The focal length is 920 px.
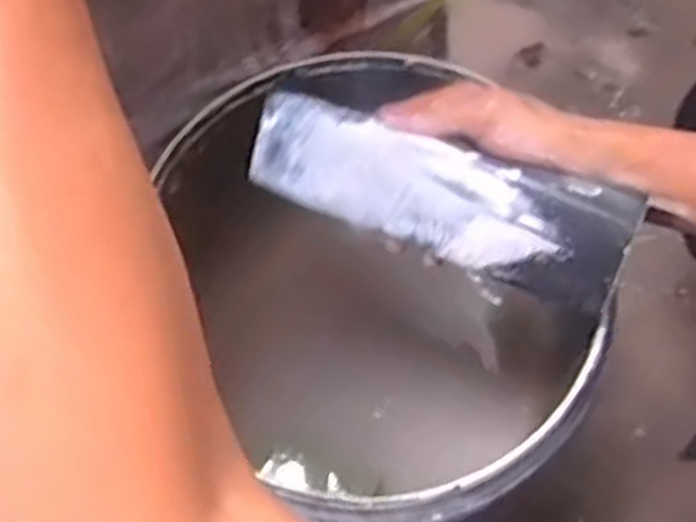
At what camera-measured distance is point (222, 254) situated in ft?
2.72

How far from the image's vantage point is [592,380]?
0.54 m

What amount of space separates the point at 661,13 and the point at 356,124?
2.172 ft

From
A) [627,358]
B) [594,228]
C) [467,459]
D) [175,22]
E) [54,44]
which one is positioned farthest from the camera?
[627,358]

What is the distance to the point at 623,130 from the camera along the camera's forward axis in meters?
0.52

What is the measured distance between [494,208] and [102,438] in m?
0.34

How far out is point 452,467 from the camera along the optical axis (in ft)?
2.34

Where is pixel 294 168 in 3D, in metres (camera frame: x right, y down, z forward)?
(-0.033, -0.057, 0.564)

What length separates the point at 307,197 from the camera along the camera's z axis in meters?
0.57

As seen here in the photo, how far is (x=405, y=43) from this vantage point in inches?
29.52

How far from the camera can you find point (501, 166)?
0.53 metres

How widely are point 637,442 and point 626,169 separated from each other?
423mm

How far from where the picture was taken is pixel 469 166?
52.6 cm

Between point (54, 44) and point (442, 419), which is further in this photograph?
point (442, 419)

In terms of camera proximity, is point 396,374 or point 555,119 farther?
point 396,374

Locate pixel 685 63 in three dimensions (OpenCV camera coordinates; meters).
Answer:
(0.371, -0.217, 1.020)

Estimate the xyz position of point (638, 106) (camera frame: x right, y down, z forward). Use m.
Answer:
(0.311, -0.166, 0.995)

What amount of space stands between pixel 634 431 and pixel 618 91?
36.9 cm

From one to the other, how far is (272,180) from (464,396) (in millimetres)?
276

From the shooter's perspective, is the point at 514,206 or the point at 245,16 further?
the point at 245,16

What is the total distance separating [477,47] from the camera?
1.03 meters

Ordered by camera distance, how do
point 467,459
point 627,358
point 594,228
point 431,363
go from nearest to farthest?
point 594,228, point 467,459, point 431,363, point 627,358

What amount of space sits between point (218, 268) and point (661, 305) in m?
0.41
